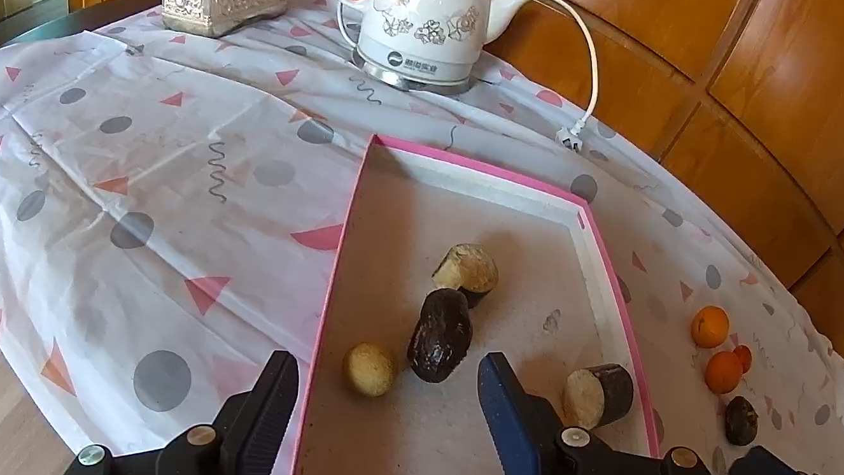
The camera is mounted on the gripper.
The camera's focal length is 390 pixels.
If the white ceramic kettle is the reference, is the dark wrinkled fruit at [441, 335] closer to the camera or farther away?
closer
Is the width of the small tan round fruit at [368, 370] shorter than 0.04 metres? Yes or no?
yes
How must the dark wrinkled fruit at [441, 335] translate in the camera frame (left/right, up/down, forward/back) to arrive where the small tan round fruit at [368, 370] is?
left 0.032 metres / down 0.015 metres / back 0.003 metres
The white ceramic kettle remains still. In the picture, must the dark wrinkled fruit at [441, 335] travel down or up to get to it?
up
